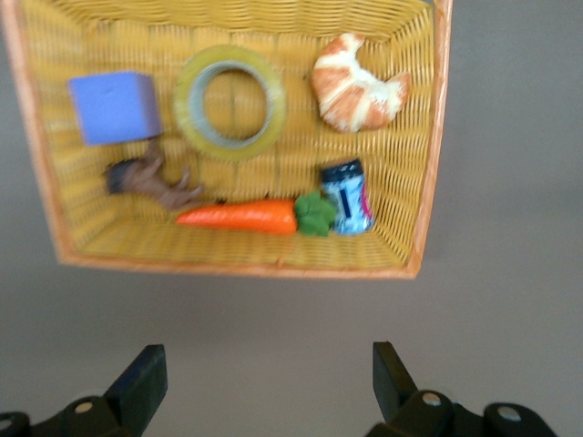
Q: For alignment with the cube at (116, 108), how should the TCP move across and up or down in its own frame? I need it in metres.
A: left: 0.156 metres, then up: 0.145 metres
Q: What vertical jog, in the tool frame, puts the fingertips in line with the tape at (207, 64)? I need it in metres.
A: up: 0.189 metres
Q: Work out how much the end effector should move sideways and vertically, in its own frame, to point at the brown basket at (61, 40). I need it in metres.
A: left: 0.215 metres, then up: 0.214 metres
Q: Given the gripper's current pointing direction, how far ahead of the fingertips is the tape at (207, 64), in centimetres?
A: 20.0 centimetres
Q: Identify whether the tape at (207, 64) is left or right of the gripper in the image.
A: left
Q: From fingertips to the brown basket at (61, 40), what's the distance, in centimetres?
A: 36.7 centimetres
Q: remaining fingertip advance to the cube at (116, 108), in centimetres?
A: 18.8 centimetres
